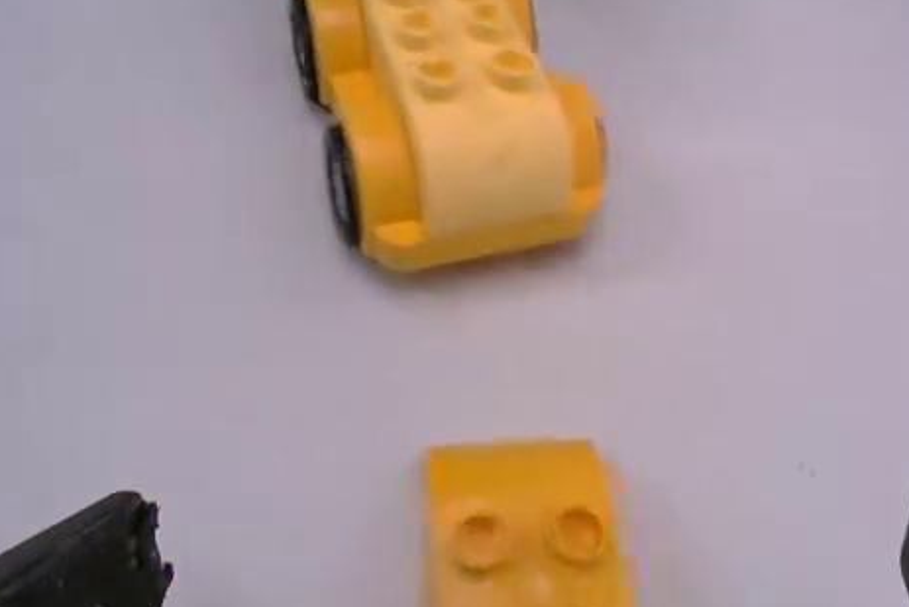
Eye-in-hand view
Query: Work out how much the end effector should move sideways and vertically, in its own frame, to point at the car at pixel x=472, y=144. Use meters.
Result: 0.012 m left; 0.022 m up
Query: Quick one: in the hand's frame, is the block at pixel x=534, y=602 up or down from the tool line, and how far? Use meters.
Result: 0.031 m down
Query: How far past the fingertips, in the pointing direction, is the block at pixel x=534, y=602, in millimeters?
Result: 15 mm
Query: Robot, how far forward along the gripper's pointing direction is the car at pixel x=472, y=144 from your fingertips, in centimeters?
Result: 8.4 cm
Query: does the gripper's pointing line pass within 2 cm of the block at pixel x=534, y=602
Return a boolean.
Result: false
